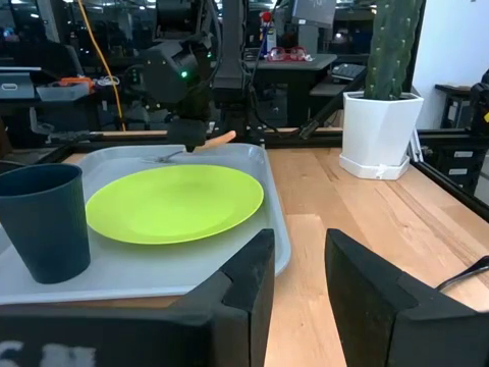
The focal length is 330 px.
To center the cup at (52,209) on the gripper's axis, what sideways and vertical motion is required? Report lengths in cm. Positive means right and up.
-21.0, -6.7
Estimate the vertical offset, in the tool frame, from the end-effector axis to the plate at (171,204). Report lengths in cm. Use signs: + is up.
-13.6
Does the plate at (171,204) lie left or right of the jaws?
left
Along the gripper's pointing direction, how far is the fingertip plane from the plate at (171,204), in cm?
35.3
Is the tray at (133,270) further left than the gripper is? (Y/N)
Y
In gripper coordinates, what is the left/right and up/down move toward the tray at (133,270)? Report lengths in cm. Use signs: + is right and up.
-15.6, -15.0
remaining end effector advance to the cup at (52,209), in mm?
178
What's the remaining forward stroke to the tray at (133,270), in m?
0.205
